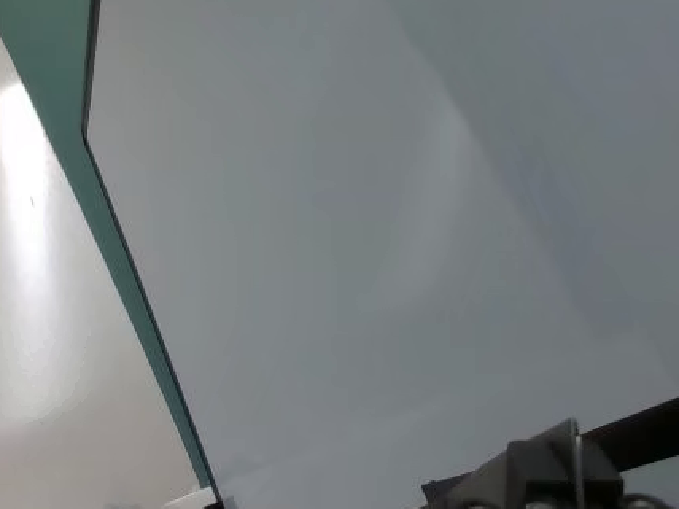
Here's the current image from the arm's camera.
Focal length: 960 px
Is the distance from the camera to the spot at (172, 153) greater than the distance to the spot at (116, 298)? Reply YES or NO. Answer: NO
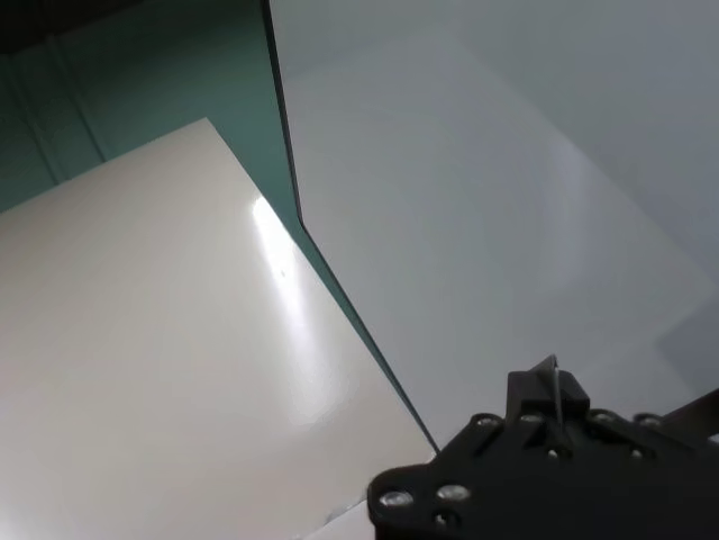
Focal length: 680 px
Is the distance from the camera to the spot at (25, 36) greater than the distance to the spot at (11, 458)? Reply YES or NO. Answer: YES
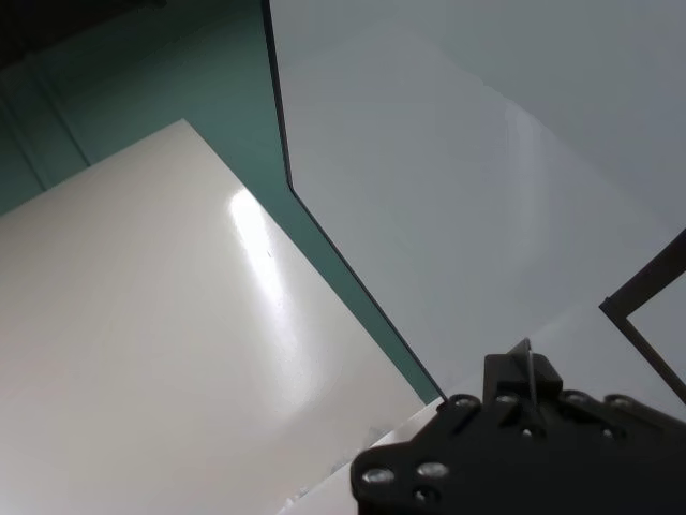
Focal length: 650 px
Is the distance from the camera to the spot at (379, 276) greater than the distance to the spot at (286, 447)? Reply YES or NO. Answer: NO
